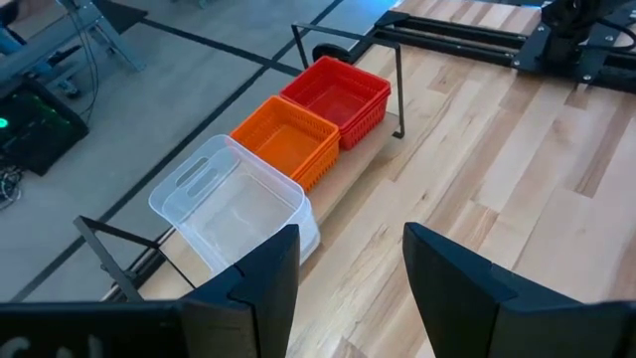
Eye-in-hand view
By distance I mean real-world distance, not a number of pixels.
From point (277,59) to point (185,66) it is 85.0 cm.
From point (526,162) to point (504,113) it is 10.5 cm.
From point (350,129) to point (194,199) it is 26.4 cm.
